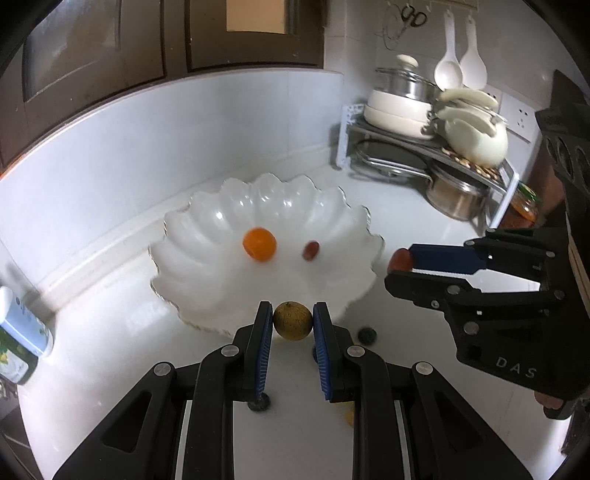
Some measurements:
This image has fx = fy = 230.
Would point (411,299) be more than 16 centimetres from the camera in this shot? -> no
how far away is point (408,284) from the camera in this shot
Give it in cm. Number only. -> 11.7
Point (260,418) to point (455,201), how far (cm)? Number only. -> 50.9
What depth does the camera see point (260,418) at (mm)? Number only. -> 175
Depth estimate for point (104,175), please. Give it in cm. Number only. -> 23.3
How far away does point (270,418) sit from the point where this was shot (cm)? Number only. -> 17.5
